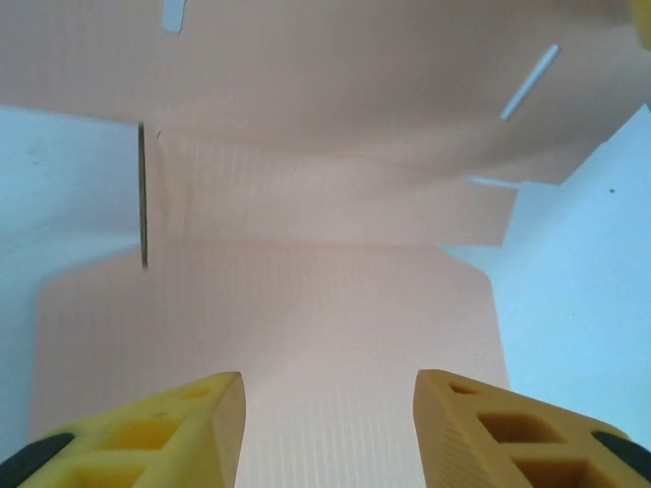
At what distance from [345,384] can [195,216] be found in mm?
93

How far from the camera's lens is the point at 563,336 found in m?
0.254

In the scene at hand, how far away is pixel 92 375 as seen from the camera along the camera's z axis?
127 millimetres

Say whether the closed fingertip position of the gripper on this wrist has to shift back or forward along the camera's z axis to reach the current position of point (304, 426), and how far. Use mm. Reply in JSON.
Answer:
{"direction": "forward", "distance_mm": 60}

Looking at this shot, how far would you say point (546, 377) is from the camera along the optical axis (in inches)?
9.24

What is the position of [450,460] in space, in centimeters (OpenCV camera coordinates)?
(2.3, 3.8, 7.0)

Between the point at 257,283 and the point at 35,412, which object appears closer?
the point at 35,412

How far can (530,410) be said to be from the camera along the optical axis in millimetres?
70

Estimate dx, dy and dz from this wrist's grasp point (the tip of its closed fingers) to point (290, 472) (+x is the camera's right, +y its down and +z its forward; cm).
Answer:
(-1.4, 4.9, 5.2)

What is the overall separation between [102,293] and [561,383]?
0.254m

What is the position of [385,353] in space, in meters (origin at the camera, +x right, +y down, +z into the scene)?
(0.029, 0.050, 0.182)

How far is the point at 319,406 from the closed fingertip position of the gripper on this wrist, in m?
0.072

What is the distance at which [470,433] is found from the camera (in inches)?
2.48

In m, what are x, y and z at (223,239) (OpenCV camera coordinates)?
(-0.040, -0.002, 0.163)

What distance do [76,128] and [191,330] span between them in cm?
8.6

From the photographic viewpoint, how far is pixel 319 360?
16.6 centimetres

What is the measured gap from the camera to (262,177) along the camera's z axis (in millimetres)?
175

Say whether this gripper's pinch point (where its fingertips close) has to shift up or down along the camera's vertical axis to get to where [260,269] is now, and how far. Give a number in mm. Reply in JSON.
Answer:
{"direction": "up", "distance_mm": 24}

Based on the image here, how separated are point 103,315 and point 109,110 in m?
0.077

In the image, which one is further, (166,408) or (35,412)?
(35,412)

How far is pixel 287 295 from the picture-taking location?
6.66 inches

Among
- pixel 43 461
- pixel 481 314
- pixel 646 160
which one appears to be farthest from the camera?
pixel 646 160

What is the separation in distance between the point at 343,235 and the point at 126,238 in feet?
0.308

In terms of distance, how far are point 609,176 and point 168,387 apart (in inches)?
16.13

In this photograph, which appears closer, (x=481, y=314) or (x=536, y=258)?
(x=481, y=314)

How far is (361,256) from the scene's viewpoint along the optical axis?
0.637 ft

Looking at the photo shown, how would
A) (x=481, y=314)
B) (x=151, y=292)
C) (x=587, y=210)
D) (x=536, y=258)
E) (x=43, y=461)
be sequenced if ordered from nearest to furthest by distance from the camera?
(x=43, y=461) → (x=151, y=292) → (x=481, y=314) → (x=536, y=258) → (x=587, y=210)
